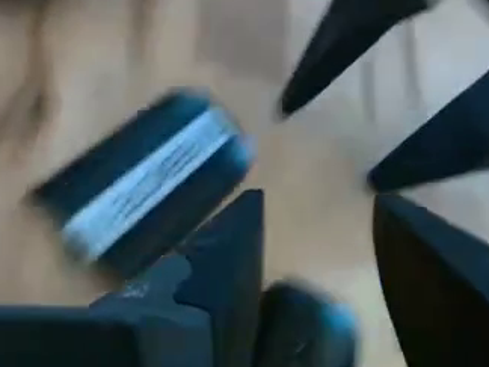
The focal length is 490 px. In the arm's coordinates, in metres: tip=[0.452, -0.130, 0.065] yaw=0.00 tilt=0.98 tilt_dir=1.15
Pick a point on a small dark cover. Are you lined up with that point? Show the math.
Small dark cover: pixel (145, 185)
Going straight down, the gripper lands at: (187, 262)
Gap right in the picture ≈ -0.022 m
Gap up in the picture ≈ 0.018 m
Picture right, in the arm's axes = (cos(yaw), sin(yaw)) = (cos(0.00), sin(0.00)) = (1.000, 0.000)
Picture up, in the arm's axes = (-sin(yaw), cos(yaw)) = (0.000, 1.000)
Move = gap right × picture right + gap up × picture up = -0.022 × (1.000, 0.000) + 0.018 × (0.000, 1.000) = (-0.022, 0.018) m
Goal = tip + move = (0.452, -0.130) + (-0.022, 0.018) = (0.430, -0.112) m
Length of the move = √((-0.022)² + 0.018²) = 0.028 m
Lined up (within 0.02 m)? 0.028 ≥ 0.02, so no
